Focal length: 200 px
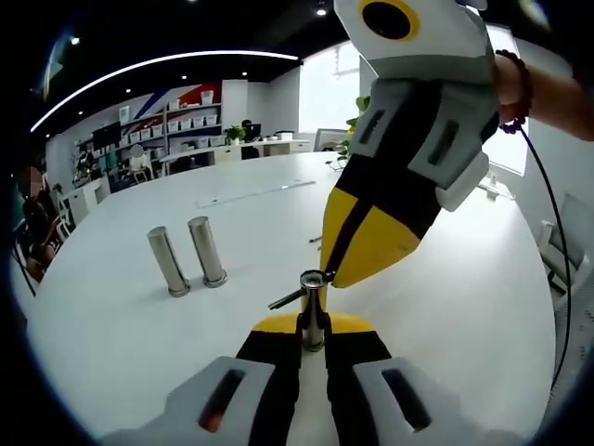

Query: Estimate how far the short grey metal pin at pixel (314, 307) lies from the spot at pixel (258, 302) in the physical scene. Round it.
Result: Around 8 cm, point to point.
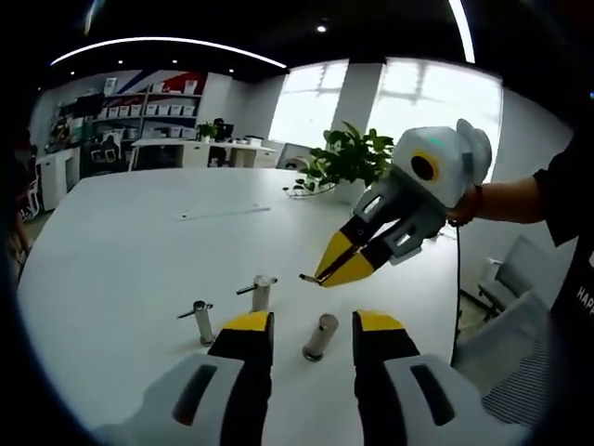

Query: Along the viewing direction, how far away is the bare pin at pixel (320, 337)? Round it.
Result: That's 17 cm.
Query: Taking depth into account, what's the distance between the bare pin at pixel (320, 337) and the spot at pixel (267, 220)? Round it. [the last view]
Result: I get 38 cm.
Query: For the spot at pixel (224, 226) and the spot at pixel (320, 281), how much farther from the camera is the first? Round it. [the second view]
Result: I'd say 24 cm.
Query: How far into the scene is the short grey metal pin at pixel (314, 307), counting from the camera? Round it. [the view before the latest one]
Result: 10 cm, roughly.
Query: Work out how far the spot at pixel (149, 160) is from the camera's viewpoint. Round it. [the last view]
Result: The spot at pixel (149, 160) sits about 257 cm away.
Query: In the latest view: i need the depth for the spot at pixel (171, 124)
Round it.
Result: Around 336 cm.
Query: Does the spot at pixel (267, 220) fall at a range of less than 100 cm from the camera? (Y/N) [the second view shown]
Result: Y
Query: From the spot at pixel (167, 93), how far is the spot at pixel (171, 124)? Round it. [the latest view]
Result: Around 82 cm.
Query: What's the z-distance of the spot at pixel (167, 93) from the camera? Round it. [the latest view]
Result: Looks like 285 cm.
